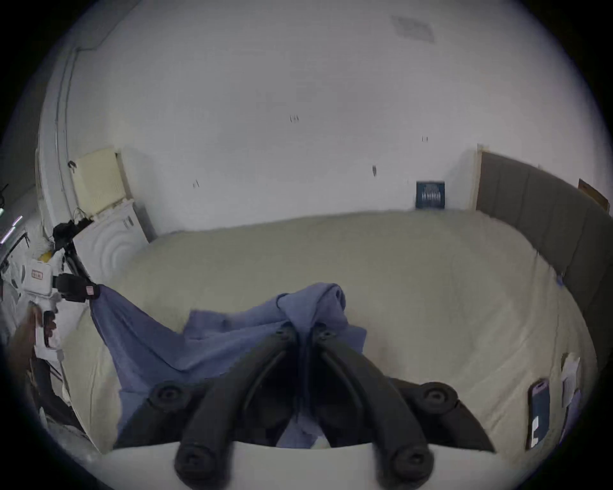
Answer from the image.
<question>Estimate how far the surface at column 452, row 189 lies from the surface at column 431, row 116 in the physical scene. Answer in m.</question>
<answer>0.398 m</answer>
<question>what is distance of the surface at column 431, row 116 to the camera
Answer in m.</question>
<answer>0.578 m</answer>
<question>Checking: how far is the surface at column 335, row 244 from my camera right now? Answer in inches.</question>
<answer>23.7 in</answer>
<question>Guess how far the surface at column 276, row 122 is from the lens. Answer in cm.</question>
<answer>69.9 cm</answer>
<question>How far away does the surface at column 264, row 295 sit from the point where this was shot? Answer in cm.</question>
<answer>44.0 cm</answer>
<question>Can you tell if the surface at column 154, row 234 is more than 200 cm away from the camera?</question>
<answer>no</answer>
